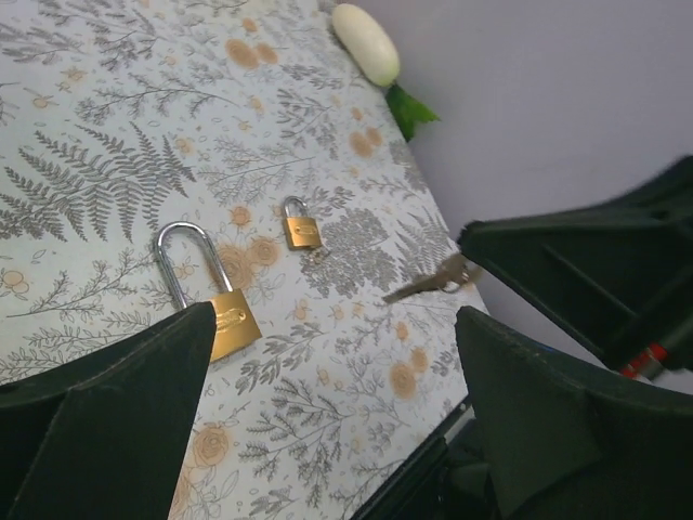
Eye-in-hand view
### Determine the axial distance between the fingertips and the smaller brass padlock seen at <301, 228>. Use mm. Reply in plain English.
The gripper's remaining advance to be level with the smaller brass padlock seen at <301, 228> is 216 mm.

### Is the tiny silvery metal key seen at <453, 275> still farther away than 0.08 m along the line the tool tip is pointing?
no

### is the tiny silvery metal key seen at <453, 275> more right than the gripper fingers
yes

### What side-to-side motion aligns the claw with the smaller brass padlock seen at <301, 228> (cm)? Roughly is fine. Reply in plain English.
The horizontal offset in the image from the tool tip to the smaller brass padlock seen at <301, 228> is 4 cm left.

